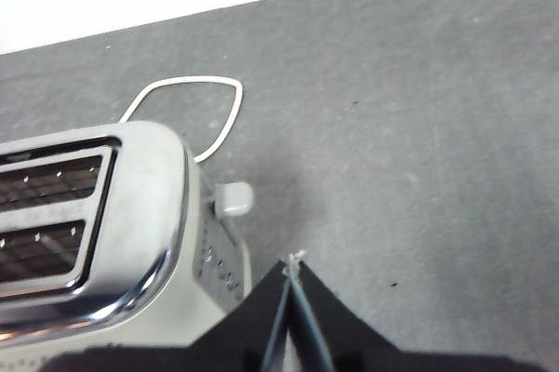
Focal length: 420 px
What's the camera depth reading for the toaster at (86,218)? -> 25.4 cm
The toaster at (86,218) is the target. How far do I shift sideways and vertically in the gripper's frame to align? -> left: 12.6 cm / down: 3.7 cm
